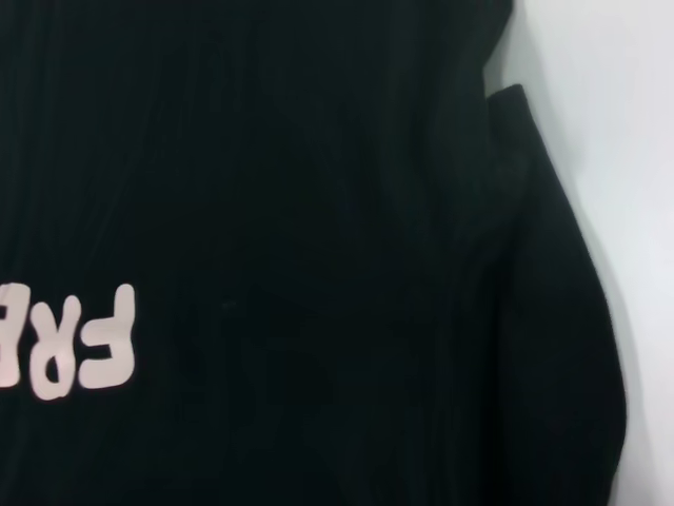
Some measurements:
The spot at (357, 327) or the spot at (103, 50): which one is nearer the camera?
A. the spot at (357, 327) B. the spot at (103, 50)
A
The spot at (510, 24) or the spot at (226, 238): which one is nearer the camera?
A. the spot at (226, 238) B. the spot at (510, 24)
B
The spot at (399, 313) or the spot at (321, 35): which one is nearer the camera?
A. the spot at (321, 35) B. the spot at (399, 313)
B
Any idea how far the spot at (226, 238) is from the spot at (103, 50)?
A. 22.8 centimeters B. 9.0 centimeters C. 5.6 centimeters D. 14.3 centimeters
D
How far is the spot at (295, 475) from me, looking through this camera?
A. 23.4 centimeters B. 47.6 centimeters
A
